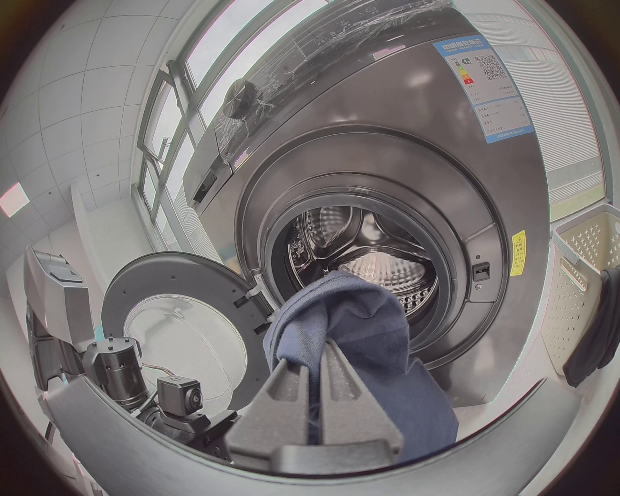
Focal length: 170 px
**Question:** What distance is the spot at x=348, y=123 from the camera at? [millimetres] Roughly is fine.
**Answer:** 145 millimeters

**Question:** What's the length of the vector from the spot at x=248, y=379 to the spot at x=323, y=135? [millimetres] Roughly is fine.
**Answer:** 504 millimeters

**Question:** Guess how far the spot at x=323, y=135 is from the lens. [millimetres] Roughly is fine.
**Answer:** 165 millimeters

